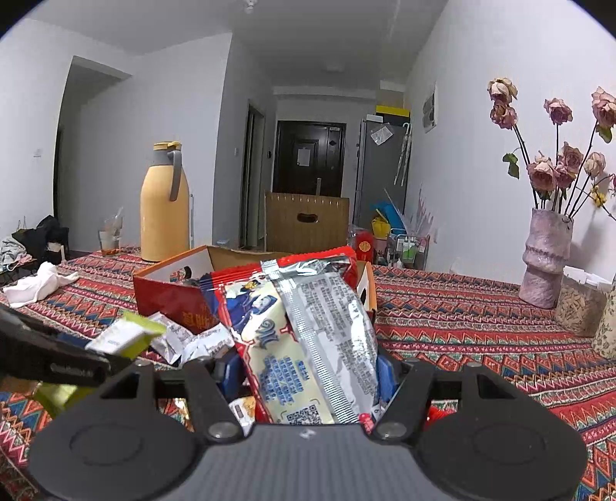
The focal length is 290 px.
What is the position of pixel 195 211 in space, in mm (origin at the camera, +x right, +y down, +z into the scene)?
(-1195, -699, 2796)

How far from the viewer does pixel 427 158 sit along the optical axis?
2.13 meters

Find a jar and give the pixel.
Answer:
(581, 305)

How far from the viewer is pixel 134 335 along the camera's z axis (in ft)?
0.66

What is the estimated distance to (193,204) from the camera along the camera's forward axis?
2773 mm

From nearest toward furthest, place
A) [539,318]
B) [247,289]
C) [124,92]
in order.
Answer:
1. [247,289]
2. [539,318]
3. [124,92]

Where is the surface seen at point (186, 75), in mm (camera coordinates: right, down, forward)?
(-1340, -2209, 2333)

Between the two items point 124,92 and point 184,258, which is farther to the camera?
point 124,92

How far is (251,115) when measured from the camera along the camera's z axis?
135.76 inches

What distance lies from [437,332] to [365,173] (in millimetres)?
2806

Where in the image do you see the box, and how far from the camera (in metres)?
(166, 297), 0.341 metres

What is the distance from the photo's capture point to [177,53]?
2247 millimetres

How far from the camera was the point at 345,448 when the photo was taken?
52mm

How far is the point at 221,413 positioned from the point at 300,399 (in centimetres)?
5.2

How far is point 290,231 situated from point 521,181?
1003 mm

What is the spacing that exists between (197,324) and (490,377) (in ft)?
1.11

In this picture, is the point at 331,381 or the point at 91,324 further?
the point at 91,324

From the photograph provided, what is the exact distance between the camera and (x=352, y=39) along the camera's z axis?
2250mm

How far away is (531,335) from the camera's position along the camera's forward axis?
39.8 centimetres
